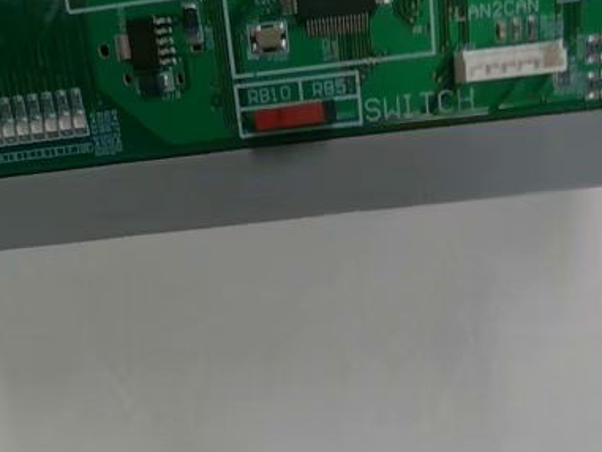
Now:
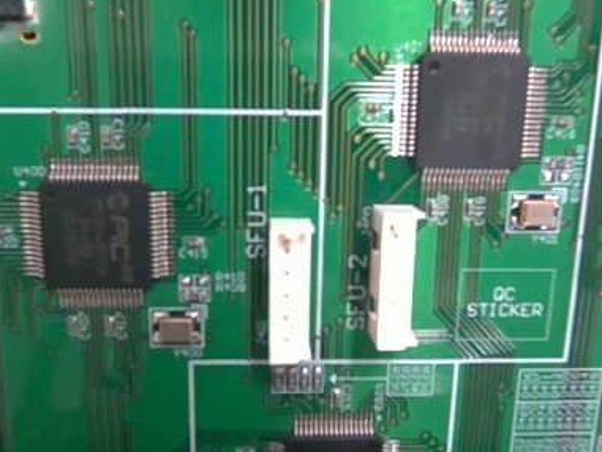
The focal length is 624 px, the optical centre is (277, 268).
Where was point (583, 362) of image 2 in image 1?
out of view
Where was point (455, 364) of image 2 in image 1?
out of view
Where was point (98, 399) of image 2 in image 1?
out of view
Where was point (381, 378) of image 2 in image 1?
out of view
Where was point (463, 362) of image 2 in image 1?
out of view
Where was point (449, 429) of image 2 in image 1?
out of view
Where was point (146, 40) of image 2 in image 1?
out of view
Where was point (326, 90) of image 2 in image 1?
out of view
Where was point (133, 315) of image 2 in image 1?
out of view
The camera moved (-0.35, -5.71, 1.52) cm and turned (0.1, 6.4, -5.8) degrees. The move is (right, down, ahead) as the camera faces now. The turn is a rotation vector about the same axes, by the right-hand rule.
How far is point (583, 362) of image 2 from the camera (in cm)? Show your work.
Match in image 1: out of view, so can't triangulate
Estimated depth ≈ 6.1 cm
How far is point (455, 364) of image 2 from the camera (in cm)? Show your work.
Match in image 1: out of view, so can't triangulate
Estimated depth ≈ 6.0 cm
